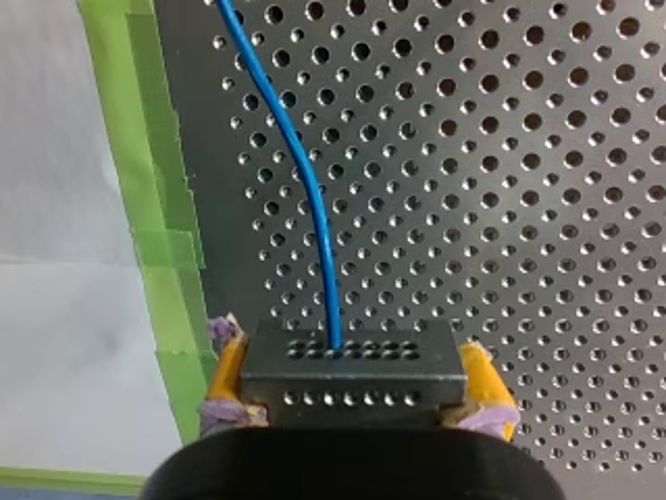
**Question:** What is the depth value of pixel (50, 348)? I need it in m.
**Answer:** 0.445 m.

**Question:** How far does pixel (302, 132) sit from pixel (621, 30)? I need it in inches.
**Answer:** 6.2 in.

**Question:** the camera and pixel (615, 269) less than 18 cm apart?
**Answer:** No.

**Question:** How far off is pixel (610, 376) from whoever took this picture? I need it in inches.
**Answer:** 14.4 in.

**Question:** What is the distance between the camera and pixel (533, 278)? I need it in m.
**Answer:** 0.344 m.

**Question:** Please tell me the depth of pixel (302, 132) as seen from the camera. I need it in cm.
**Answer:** 32.9 cm.

